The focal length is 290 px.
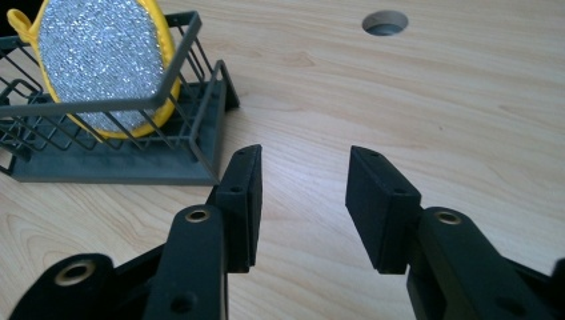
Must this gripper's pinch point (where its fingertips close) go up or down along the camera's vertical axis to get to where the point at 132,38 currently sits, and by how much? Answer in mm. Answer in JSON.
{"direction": "up", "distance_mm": 88}

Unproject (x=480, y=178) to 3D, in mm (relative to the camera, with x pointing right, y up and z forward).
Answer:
(144, -13, 209)

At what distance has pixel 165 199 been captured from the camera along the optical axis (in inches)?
9.83

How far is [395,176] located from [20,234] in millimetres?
329

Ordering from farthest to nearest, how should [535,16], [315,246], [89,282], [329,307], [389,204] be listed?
[535,16], [315,246], [329,307], [389,204], [89,282]

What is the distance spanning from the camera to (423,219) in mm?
72

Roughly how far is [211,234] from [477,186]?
8.33 inches

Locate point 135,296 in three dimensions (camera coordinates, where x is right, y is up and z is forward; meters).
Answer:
(-0.031, -0.029, 0.060)

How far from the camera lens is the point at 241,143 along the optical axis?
0.879 feet

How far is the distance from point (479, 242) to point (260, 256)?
168 millimetres

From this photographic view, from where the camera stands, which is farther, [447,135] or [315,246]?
[447,135]

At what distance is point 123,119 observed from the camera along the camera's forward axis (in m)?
0.209

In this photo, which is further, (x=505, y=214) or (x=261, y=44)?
(x=261, y=44)

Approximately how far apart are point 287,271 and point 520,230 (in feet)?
0.513

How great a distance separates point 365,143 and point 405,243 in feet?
0.569

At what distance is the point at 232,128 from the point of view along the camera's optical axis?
28.0 centimetres

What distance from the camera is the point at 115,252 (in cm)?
23.4

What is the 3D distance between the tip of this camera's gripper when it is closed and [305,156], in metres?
0.136

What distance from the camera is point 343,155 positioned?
0.242m

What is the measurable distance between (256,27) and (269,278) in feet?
0.982

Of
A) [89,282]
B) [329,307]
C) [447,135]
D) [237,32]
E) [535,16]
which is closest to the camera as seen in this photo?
[89,282]

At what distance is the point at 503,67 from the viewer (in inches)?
10.09

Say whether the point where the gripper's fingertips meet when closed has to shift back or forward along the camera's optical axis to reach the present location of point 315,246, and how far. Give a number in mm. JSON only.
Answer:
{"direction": "forward", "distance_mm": 96}

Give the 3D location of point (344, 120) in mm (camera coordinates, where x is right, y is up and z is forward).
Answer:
(56, 35, 260)

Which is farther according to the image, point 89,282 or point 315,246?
point 315,246

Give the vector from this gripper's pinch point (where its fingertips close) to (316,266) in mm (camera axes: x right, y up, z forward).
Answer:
(15, -67, 88)

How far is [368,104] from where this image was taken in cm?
26.4
